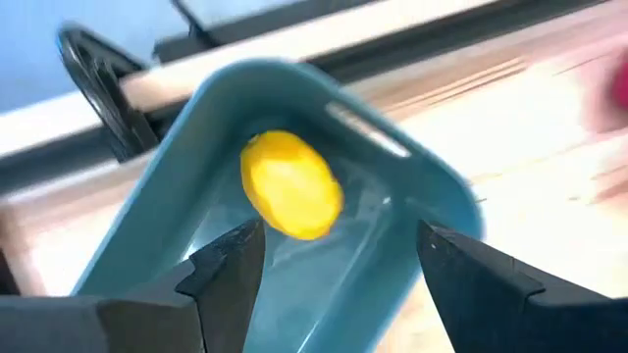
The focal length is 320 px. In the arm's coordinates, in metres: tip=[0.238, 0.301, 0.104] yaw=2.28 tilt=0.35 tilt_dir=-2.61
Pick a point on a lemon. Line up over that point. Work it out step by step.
Lemon: pixel (292, 191)
Spot straight below the gripper: (327, 214)
Error right in the picture: about -0.019 m
Error up in the picture: about 0.013 m
Picture right, in the arm's axes = (cos(yaw), sin(yaw)) = (cos(2.28), sin(2.28)) = (-0.651, 0.759)
Picture up, in the arm's axes = (-sin(yaw), cos(yaw)) = (-0.759, -0.651)
Move = error right * picture right + error up * picture up = -0.019 * (-0.651, 0.759) + 0.013 * (-0.759, -0.651) = (0.003, -0.023) m
Goal = tip + move = (0.238, 0.301) + (0.003, -0.023) = (0.241, 0.278) m
Length of the move = sqrt(0.003^2 + (-0.023)^2) = 0.023 m
Lined up already (within 0.02 m)? 0.023 >= 0.02, so no
